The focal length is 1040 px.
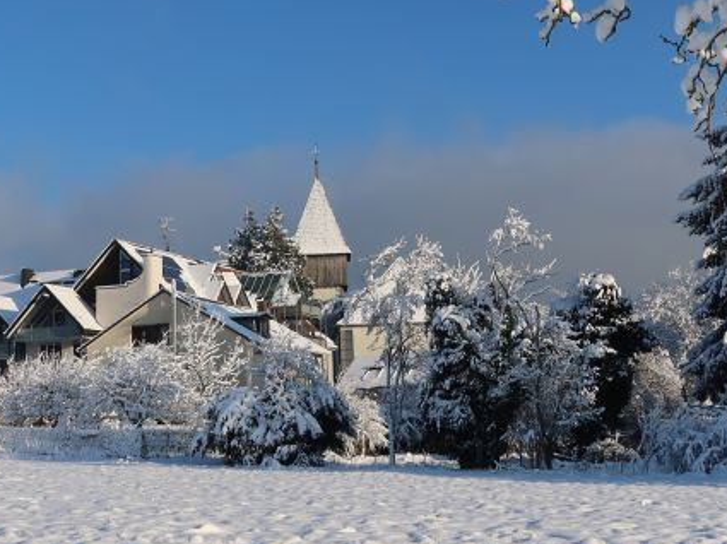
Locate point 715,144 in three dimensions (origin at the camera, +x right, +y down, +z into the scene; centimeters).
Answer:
(870, -312, 2484)

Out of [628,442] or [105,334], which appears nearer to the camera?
[628,442]

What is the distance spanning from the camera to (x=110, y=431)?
30359 millimetres

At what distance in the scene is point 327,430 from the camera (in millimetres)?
27139

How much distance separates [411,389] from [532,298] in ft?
14.2

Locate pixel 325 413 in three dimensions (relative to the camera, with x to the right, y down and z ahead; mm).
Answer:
(-867, 3491, 26958)

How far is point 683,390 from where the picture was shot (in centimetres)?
3430

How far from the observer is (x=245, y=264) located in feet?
268

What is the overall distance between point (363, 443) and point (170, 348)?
1442cm

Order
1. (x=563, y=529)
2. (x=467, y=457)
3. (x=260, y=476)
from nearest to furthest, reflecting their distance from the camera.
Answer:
(x=563, y=529)
(x=260, y=476)
(x=467, y=457)

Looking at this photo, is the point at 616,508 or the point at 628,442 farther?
the point at 628,442

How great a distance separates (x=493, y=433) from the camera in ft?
87.4

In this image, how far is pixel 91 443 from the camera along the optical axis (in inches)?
1216

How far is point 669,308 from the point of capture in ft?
198

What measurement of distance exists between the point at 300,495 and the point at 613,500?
185 inches

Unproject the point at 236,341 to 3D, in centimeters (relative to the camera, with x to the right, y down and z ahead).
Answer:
(-515, 280, 4491)

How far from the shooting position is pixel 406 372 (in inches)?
1147

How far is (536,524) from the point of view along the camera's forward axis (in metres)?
11.6

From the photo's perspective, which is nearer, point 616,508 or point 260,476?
point 616,508

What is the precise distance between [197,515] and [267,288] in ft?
170

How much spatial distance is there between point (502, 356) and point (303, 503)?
12.9 metres

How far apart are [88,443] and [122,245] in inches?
897

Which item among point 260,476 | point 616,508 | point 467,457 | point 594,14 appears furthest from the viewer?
point 467,457
